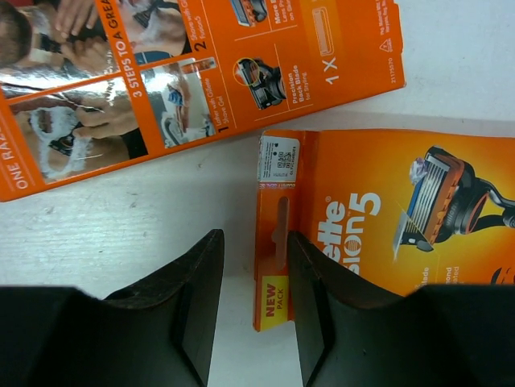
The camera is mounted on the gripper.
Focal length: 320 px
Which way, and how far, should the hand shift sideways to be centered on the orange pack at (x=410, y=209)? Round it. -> 3 in right
